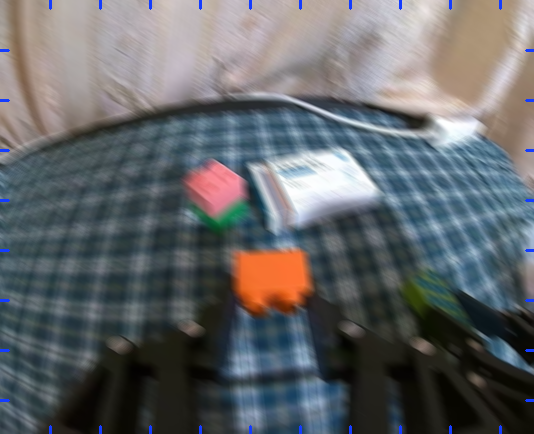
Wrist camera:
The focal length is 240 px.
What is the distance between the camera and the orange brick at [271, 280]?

9.8 centimeters from the camera.

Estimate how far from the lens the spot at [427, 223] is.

Depth: 19.7 centimeters.

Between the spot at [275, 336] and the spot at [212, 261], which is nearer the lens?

Looks like the spot at [275, 336].

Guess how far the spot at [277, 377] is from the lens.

About 12.1 centimeters from the camera.

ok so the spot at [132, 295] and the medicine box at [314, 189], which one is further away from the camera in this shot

Farther: the medicine box at [314, 189]

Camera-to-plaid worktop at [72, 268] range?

It's 15.6 centimeters away.

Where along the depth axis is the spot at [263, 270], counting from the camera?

About 10.1 centimeters.

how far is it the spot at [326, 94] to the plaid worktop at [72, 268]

Roughly 37.3 centimeters.

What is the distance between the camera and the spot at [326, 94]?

31.8 centimeters or so.

